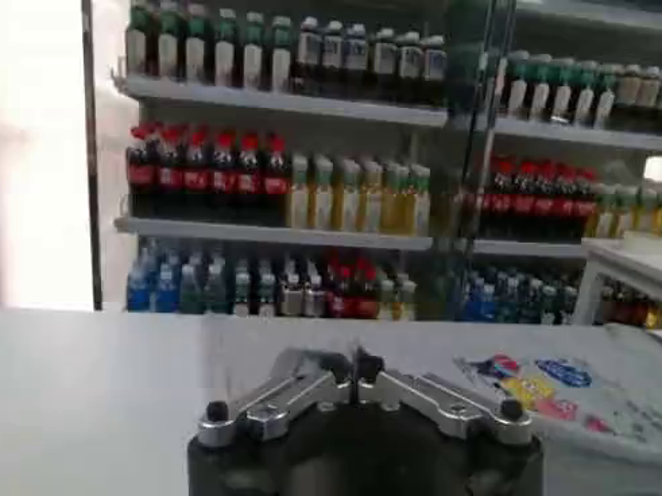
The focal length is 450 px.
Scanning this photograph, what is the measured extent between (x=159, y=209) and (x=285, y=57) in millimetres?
530

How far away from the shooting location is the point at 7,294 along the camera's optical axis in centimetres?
178.3

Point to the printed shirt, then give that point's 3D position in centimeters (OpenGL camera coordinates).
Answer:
[619,390], at (29.2, -14.4, -44.9)

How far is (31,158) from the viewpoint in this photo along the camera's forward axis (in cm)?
167.3

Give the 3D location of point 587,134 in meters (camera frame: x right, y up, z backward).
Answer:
(0.767, 0.341, -1.342)

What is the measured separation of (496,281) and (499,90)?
620mm

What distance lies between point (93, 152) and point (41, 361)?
2.570ft

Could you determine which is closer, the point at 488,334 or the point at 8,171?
the point at 488,334

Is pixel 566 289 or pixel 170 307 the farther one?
pixel 566 289

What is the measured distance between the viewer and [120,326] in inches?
18.19

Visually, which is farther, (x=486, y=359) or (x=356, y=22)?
(x=356, y=22)

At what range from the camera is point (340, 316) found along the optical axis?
133.8 centimetres

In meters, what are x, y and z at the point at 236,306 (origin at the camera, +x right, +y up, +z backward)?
(-0.274, -0.170, -1.284)

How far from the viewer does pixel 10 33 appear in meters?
1.565

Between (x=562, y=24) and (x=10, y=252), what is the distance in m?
2.154

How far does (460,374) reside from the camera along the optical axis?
44.6 centimetres

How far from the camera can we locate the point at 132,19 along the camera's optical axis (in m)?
1.106

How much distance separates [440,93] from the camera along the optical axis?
50.98 inches
